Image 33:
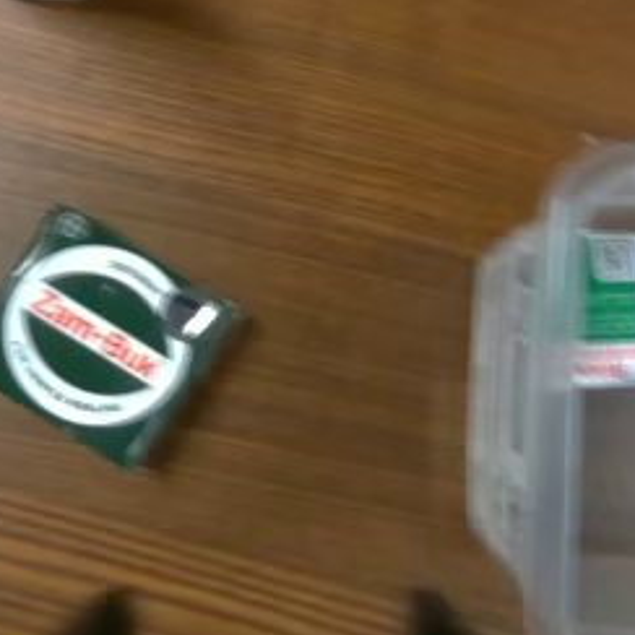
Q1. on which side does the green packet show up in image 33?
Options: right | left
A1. left

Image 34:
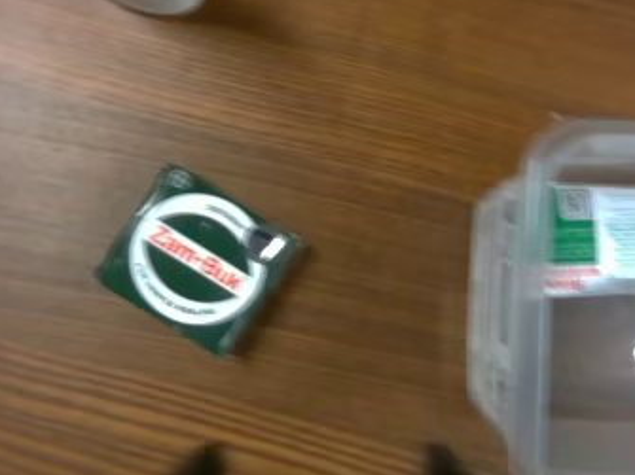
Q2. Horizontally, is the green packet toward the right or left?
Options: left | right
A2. left

